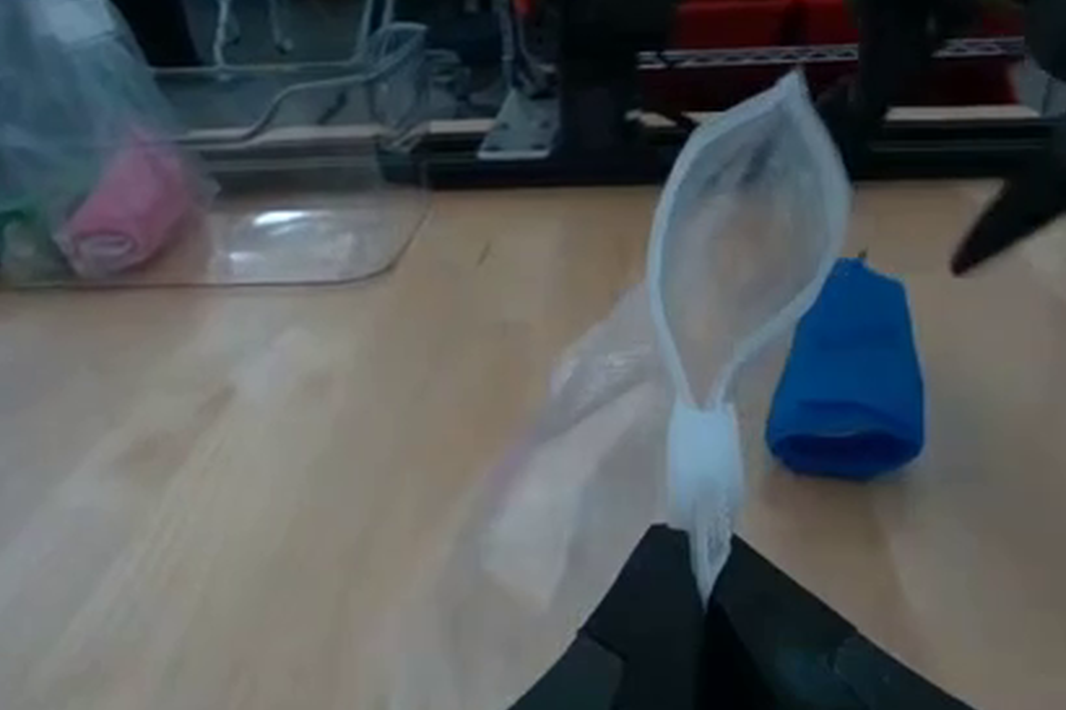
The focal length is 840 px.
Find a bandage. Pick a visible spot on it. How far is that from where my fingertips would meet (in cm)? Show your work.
Where the fingertips would meet: pixel (691, 568), depth ≈ 11.0 cm
Bandage: pixel (843, 373), depth ≈ 29.6 cm
Forward = object depth − fingertip depth = 29.6 − 11.0 = 18.6 cm
Right of the fingertips ≈ 7.1 cm
Down from the fingertips ≈ -3.6 cm
Straight-line distance = √(forward² + right² + down²) = √(18.6² + 7.1² + (-3.6)²) = 20.2 cm
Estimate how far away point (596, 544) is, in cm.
28.0
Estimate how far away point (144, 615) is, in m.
0.261
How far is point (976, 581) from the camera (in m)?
0.260
